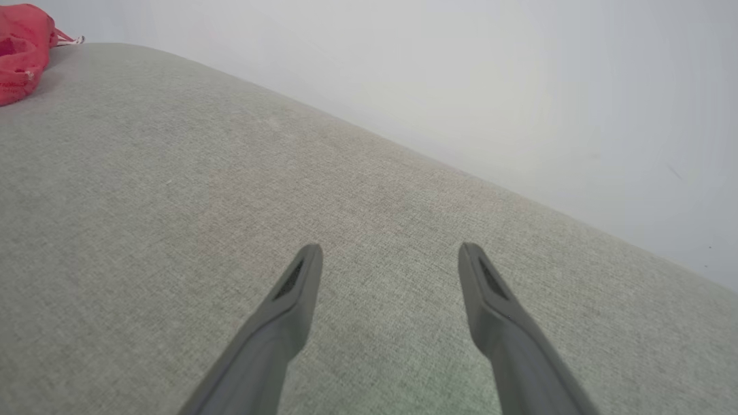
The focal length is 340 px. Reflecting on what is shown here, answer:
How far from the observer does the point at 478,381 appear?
0.441 ft

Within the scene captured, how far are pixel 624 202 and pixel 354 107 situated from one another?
384mm

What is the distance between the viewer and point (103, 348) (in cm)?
13.0

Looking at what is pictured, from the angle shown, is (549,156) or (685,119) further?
(549,156)

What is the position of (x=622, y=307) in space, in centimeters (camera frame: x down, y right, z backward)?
(5.7, 14.4, -18.1)

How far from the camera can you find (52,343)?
12.9 cm

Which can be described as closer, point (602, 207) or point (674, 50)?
point (674, 50)

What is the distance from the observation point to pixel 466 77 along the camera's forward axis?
417 millimetres

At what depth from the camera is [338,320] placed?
0.490ft

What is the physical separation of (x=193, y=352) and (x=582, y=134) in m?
0.42

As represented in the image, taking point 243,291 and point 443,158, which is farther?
point 443,158

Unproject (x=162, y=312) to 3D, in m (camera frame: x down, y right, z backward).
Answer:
(0.045, -0.088, -0.144)

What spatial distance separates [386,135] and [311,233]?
0.35 m

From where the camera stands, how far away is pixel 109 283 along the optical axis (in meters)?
0.15

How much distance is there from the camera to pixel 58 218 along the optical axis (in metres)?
0.18

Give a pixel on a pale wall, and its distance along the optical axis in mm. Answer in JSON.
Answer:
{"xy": [492, 52], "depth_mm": 389}

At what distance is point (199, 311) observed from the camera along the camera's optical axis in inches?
5.74

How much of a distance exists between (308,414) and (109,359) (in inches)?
3.11
